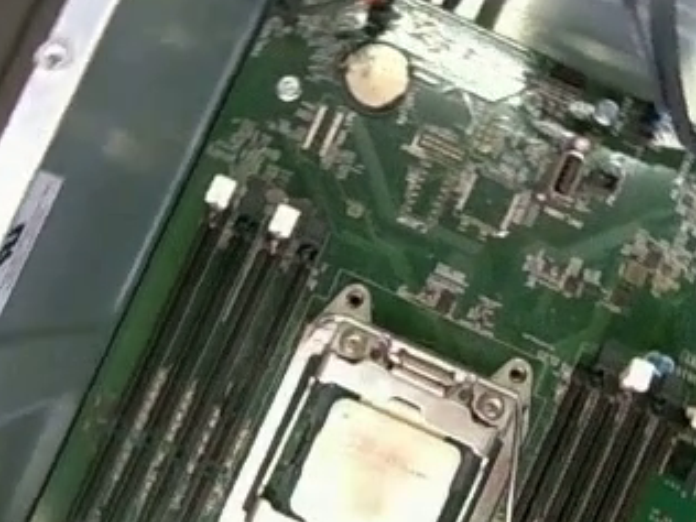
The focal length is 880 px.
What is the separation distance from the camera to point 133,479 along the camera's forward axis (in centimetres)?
26.6

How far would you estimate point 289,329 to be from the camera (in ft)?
0.888

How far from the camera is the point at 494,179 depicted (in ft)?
0.908

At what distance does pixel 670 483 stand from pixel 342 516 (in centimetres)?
9.7

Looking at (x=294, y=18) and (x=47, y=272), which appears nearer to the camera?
(x=47, y=272)

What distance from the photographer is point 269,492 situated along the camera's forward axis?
0.872 ft

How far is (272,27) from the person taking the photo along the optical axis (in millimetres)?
276

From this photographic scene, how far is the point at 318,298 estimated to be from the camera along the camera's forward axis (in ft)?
0.895

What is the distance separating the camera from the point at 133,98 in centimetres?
19.2

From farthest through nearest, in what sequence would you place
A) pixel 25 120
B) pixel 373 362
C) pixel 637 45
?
1. pixel 637 45
2. pixel 373 362
3. pixel 25 120

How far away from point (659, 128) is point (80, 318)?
18.4cm

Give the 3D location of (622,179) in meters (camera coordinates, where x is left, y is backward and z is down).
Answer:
(-0.087, -0.279, -0.026)

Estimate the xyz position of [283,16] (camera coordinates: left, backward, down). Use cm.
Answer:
(2.1, -27.6, -7.7)

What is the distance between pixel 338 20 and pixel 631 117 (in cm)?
9.8

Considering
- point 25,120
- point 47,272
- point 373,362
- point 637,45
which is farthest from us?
point 637,45

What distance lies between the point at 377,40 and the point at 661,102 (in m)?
0.088

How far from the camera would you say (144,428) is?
10.39 inches

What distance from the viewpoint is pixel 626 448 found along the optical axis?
0.883 feet

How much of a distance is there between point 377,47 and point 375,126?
0.080ft

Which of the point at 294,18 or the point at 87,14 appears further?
the point at 294,18

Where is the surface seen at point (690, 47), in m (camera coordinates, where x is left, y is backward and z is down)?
(-0.115, -0.296, -0.072)

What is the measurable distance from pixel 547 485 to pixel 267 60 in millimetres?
158

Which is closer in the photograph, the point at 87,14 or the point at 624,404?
the point at 87,14
